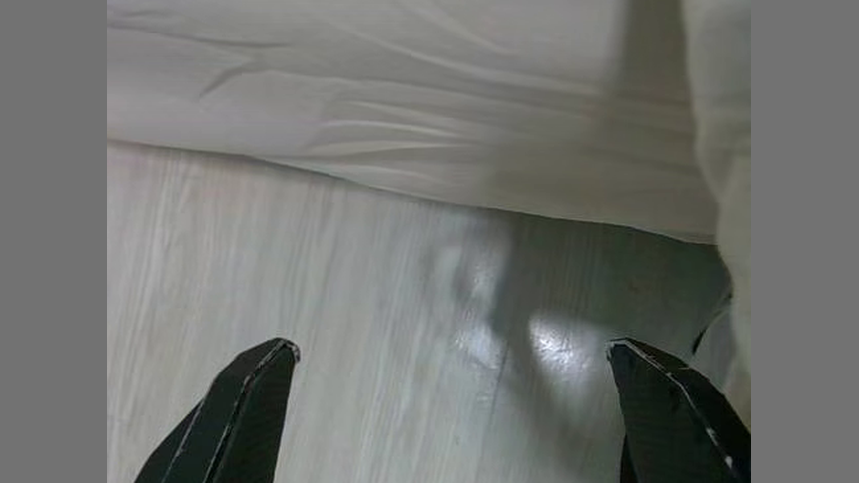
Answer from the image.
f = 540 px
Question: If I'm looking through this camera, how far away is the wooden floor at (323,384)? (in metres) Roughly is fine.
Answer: 0.54 m.

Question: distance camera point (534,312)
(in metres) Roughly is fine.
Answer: 0.50 m.

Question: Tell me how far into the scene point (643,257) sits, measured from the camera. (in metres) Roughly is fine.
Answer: 0.48 m.

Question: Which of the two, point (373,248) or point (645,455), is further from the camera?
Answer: Point (373,248).

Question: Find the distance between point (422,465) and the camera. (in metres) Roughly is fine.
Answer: 0.51 m.

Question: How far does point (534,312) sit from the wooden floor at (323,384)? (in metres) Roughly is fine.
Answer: 0.22 m.

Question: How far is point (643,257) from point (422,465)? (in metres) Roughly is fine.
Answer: 0.28 m.

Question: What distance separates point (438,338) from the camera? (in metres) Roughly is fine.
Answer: 0.52 m.

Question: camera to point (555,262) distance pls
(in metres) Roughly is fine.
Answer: 0.50 m.

